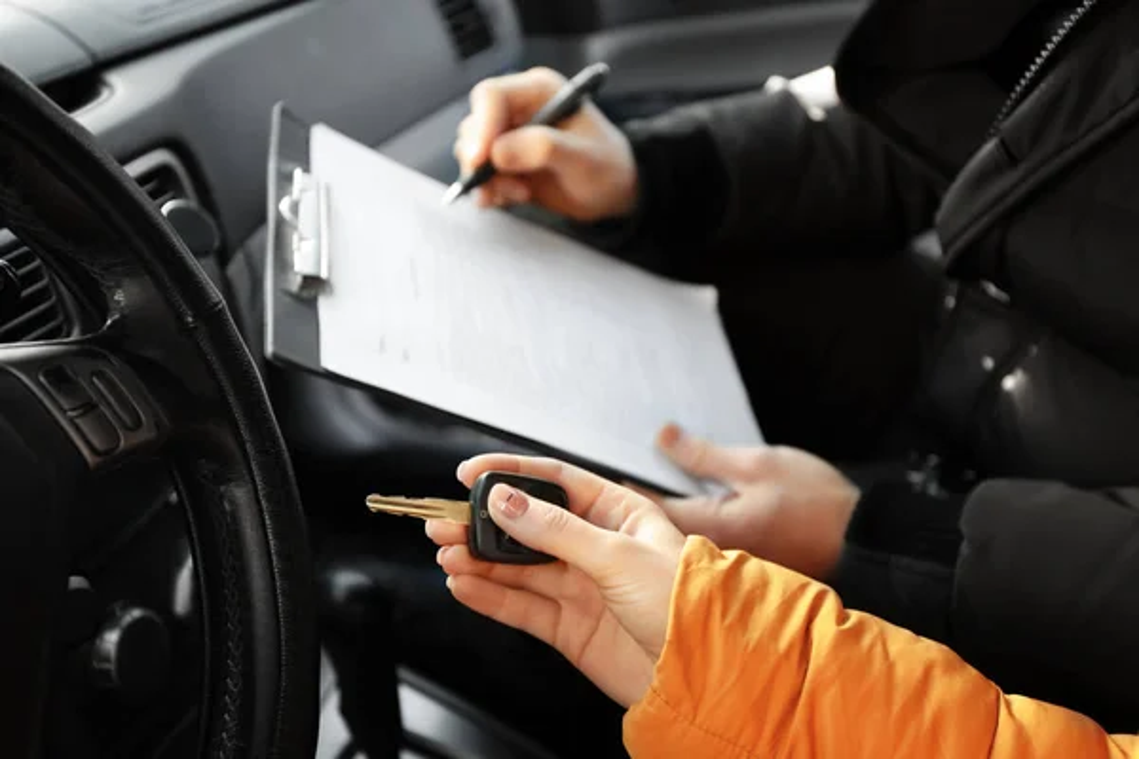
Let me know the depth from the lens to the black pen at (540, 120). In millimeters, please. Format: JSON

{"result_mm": 1002}

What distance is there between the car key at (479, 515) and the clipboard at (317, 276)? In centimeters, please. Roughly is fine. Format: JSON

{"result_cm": 15}

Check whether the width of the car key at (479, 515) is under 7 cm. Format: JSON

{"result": true}

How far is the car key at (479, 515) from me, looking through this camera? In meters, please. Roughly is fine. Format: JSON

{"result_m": 0.73}

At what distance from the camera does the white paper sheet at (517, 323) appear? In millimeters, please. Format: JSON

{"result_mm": 895}

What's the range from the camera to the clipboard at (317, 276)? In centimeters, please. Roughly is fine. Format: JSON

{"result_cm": 81}

